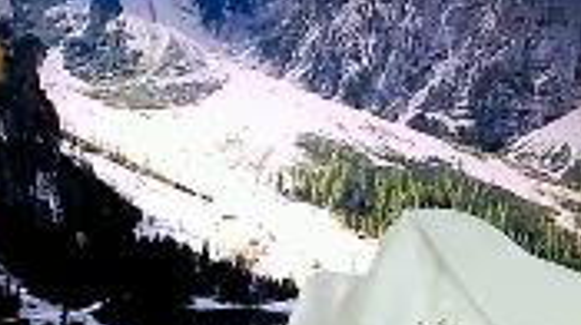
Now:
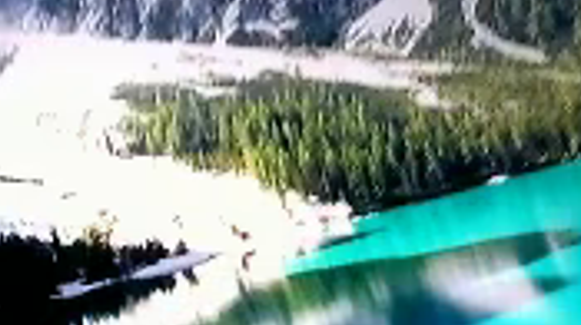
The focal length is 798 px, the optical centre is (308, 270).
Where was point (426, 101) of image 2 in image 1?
[563, 224]
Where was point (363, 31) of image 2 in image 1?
[526, 147]
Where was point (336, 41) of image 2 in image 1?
[501, 149]
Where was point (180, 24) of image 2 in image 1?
[372, 96]
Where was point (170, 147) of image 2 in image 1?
[330, 201]
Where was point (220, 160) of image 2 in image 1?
[370, 225]
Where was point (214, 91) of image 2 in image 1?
[383, 162]
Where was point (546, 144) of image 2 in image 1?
out of view
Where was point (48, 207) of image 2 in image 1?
[208, 222]
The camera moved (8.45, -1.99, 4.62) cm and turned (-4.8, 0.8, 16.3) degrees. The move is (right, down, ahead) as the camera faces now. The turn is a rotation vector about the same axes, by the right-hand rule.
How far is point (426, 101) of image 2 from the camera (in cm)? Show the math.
Match in image 1: (563, 224)
Lens distortion: small
With the camera's turn undone = (563, 224) rotated by (4.8, -0.8, -16.3) degrees = (521, 89)
Shift in x = 521 - 426 = 95 px
Pixels from centre = 521 - 308 = 213 px
Depth = (focal length * move right - pixels from centre * move ahead) / shift = (798 * 8.45 - 213 * 4.62) / 95 = (6743.1 - 984.06) / 95 = 5759.04 / 95 = 60.6 cm
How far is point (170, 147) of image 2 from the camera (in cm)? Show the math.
Match in image 1: (330, 201)
Lens distortion: small
With the camera's turn undone = (330, 201) rotated by (4.8, -0.8, -16.3) degrees = (289, 132)
Shift in x = 289 - 170 = 119 px
Pixels from centre = 289 - 308 = -19 px
Depth = (focal length * move right - pixels from centre * move ahead) / shift = (798 * 8.45 - (-19) * 4.62) / 119 = (6743.1 - (-87.78)) / 119 = 6830.88 / 119 = 57.4 cm
